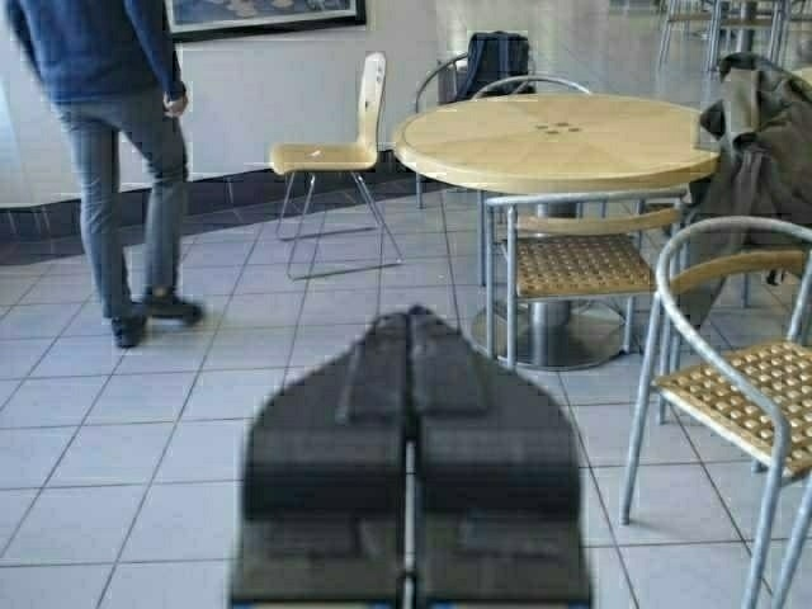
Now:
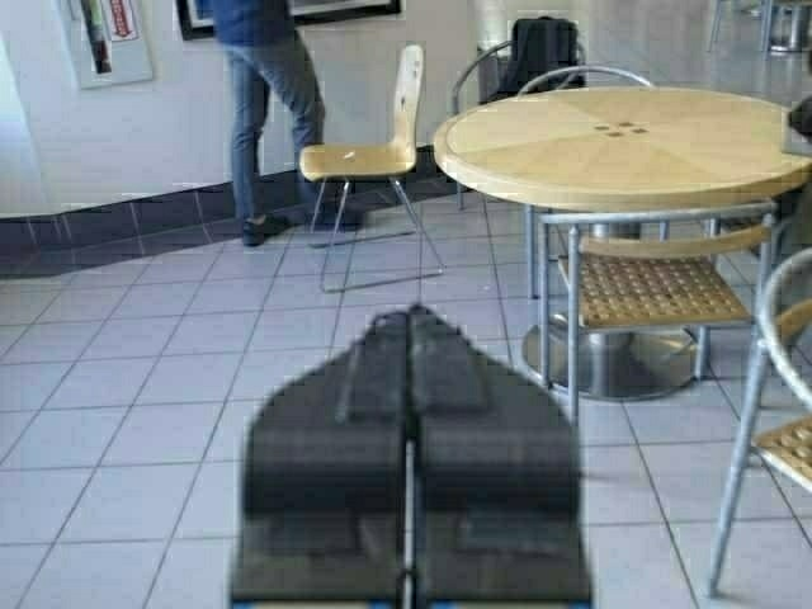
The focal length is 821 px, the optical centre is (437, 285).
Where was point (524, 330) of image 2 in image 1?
[474, 312]
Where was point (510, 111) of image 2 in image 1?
[463, 111]
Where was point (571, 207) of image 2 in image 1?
[511, 191]
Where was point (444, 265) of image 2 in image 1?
[403, 257]
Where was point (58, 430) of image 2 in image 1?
[43, 396]
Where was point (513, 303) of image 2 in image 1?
[464, 289]
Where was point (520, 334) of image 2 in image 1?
[470, 314]
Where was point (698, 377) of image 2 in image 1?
[626, 350]
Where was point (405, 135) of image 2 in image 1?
[367, 135]
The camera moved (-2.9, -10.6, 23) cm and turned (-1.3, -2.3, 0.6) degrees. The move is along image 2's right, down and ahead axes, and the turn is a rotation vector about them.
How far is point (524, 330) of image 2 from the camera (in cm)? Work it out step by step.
Match in image 1: (474, 312)
Lens distortion: small
With the camera's turn undone = (474, 312) rotated by (1.3, 2.3, -0.6) degrees = (507, 293)
Disparity in y = 293 - 330 = -37 px
Pixels from centre = 293 - 285 = 8 px
Depth = (focal length · move down - pixels from centre · move ahead) / disparity = (821 · (-10.6) - 8 · 23) / (-37) = (-8702.6 - 184) / (-37) = -8886.6 / (-37) = 240.2 cm
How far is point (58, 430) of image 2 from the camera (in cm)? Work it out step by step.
Match in image 1: (43, 396)
Lens distortion: small
With the camera's turn undone = (43, 396) rotated by (1.3, 2.3, -0.6) degrees = (85, 379)
Disparity in y = 379 - 430 = -51 px
Pixels from centre = 379 - 285 = 94 px
Depth = (focal length · move down - pixels from centre · move ahead) / disparity = (821 · (-10.6) - 94 · 23) / (-51) = (-8702.6 - 2162) / (-51) = -10864.6 / (-51) = 213.0 cm
